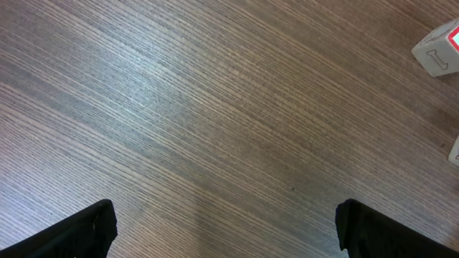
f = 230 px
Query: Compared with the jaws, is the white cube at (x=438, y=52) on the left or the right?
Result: Right.
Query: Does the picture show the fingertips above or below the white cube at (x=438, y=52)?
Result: Below.
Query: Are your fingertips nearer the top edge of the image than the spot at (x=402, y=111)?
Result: No.
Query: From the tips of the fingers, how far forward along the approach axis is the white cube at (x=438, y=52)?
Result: About 11.2 cm.
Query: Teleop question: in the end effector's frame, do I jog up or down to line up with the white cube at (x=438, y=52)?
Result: Up.
